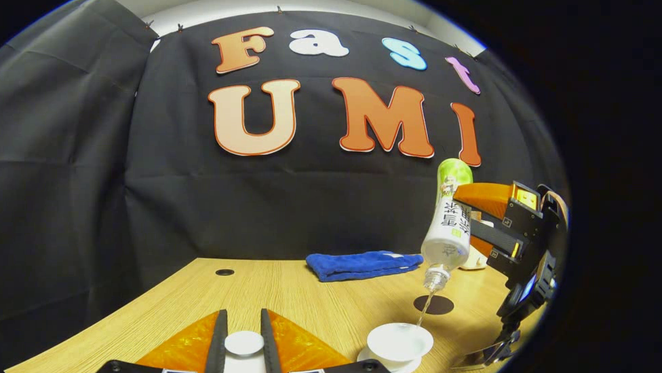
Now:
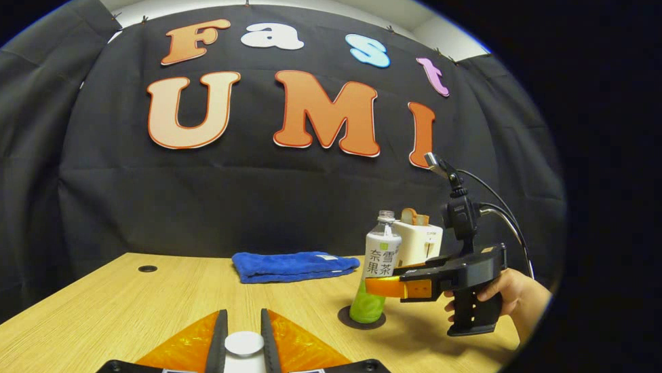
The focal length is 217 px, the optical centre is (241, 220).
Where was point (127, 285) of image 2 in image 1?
[210, 288]
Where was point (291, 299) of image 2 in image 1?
[370, 294]
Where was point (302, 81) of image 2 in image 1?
[358, 87]
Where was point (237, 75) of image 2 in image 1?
[297, 83]
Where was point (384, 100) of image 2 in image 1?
[430, 102]
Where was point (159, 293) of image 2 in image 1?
[245, 295]
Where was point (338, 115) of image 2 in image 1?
[394, 119]
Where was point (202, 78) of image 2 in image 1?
[263, 86]
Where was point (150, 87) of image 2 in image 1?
[211, 96]
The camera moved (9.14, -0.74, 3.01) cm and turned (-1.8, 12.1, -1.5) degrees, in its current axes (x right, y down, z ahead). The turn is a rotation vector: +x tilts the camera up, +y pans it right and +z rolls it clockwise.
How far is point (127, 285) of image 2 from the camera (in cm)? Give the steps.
In image 1: (210, 288)
Lens distortion: too large to triangulate
Depth ≈ 44.7 cm
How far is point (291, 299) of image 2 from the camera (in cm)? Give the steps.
In image 1: (370, 294)
Lens distortion: too large to triangulate
Depth ≈ 43.5 cm
